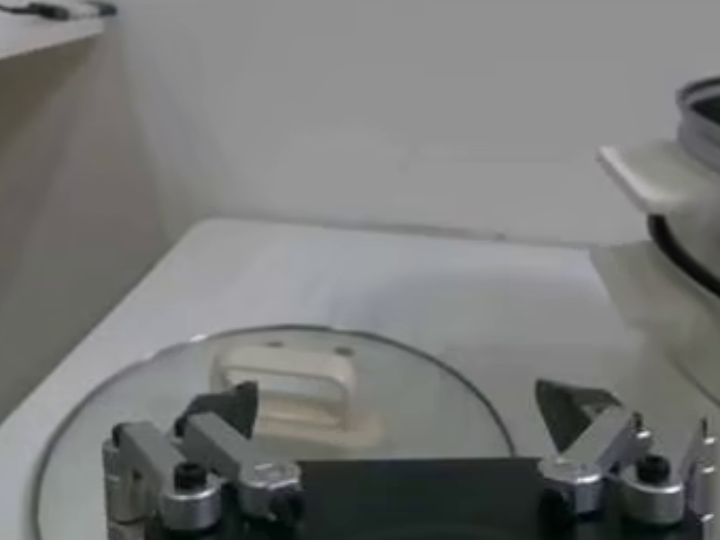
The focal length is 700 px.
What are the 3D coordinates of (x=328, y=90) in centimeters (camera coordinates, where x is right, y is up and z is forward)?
(-3.2, 18.0, 69.3)

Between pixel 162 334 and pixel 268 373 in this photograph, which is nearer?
pixel 268 373

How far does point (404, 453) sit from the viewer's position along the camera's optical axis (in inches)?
17.23

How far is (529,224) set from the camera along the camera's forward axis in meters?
0.723

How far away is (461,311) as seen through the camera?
0.600 meters

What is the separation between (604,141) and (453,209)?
164 mm

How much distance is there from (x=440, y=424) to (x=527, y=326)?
0.157 m

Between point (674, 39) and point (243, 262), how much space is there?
0.450 metres

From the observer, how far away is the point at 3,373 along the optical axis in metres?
0.914

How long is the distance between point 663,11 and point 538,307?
29.0cm

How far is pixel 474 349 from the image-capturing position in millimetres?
546

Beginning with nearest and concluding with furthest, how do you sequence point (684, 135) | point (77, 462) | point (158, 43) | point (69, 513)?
1. point (684, 135)
2. point (69, 513)
3. point (77, 462)
4. point (158, 43)

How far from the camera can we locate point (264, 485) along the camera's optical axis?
0.155m

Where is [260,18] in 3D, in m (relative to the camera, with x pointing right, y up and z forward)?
(-0.098, 0.246, 0.671)

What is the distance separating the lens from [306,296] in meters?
0.615

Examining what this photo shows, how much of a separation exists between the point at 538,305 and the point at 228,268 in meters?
0.285

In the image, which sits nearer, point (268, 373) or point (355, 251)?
point (268, 373)

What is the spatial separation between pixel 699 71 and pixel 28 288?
0.777m

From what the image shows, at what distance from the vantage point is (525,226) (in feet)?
2.379

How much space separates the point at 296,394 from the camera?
418 mm

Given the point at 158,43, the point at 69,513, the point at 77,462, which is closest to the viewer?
the point at 69,513

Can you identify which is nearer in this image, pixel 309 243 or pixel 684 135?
pixel 684 135

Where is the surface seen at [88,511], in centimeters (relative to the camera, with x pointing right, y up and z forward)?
(-14.9, -13.2, 38.9)
